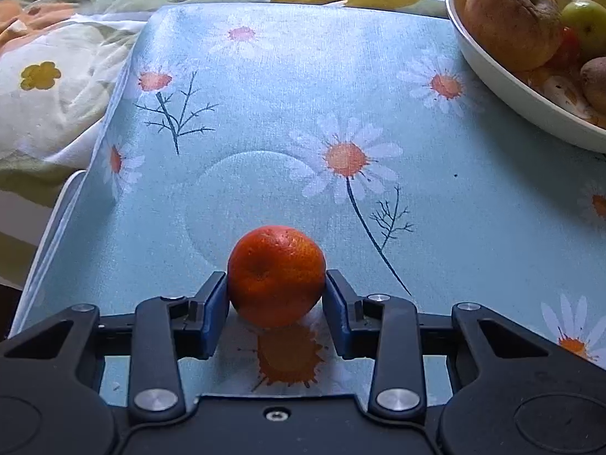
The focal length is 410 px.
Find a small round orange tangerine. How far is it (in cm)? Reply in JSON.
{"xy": [276, 275], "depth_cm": 13.5}
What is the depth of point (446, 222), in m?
0.189
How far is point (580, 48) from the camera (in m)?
0.240
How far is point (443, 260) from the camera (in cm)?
17.7
